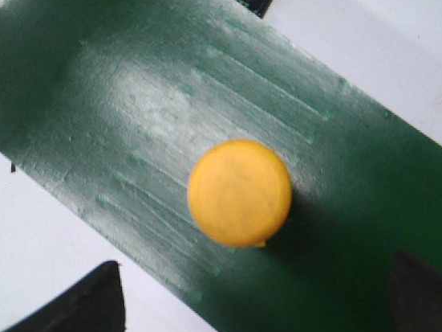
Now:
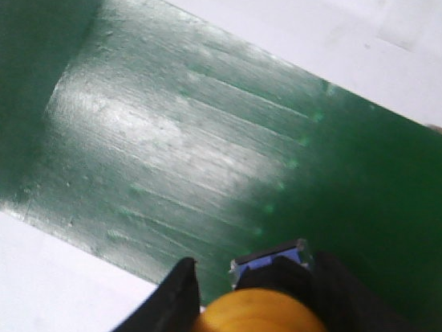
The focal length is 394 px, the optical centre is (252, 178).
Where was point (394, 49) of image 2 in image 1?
out of view
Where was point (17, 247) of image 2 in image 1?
[81, 252]
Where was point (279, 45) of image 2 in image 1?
[384, 96]
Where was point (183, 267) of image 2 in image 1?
on the gripper
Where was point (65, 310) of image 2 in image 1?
hidden
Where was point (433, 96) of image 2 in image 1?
out of view
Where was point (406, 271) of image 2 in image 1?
out of view
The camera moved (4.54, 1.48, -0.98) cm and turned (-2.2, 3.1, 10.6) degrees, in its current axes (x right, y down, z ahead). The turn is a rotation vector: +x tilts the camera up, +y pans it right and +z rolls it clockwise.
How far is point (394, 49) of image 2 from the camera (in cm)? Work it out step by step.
Match in image 1: out of view, so can't triangulate
Depth ~ 29.2 cm
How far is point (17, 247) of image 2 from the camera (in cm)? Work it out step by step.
Match in image 1: (81, 252)
Lens distortion: small
With the camera's turn undone = (81, 252) rotated by (2.2, -3.1, -10.6) degrees = (72, 271)
Disparity in x = 72 - 17 = 55 px
Pixels from centre = 72 - 252 = -180 px
Depth = (focal length * move right - pixels from centre * move ahead) / disparity = (394 * 4.54 - (-180) * (-0.98)) / 55 = (1788.76 - 176.4) / 55 = 1612.36 / 55 = 29.3 cm
